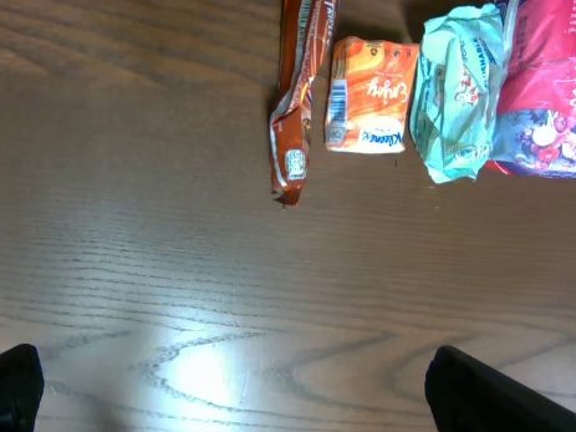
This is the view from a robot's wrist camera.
**How far forward is the orange packet near 372,64, measured from the fingertips along where the gripper points? [inches]**
8.3

**I'm trying to aim at the orange packet near 372,64 — tell me the sideways and up/down shift. [inches] Count left and up as positive.**
-3.5, +2.0

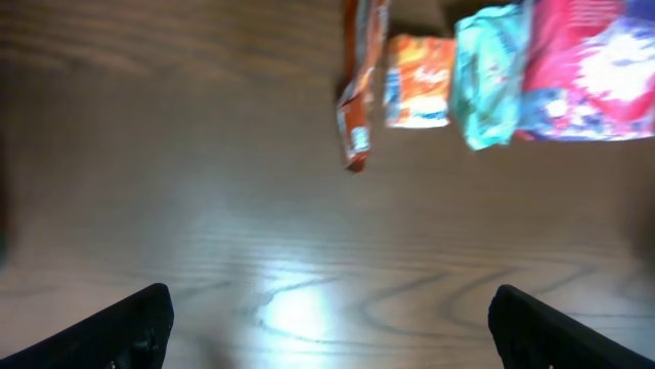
**How far forward is the green wipes pack near 494,31, measured from the fingertips along where the gripper points? [inches]**
8.6

**I'm trying to aim at the orange packet near 422,55 — tell me the sideways and up/down shift. [inches] Count left and up as positive.**
-2.9, +1.9

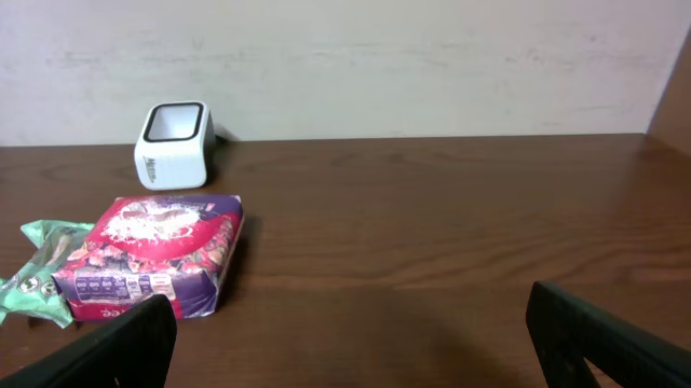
**How far forward is the green wipes pack near 29,298, measured from the fingertips along where the gripper points? [inches]**
5.5

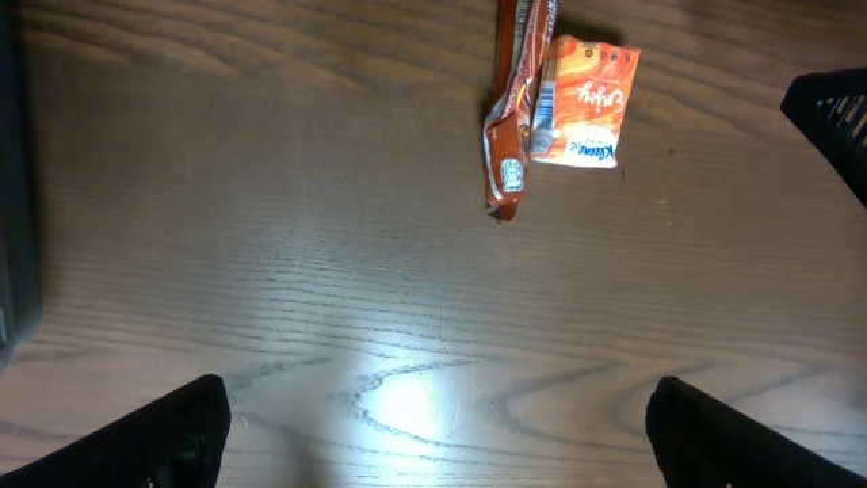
**How far forward is the long orange-brown snack wrapper near 512,94, measured from the fingertips along where the gripper points? [inches]**
7.6

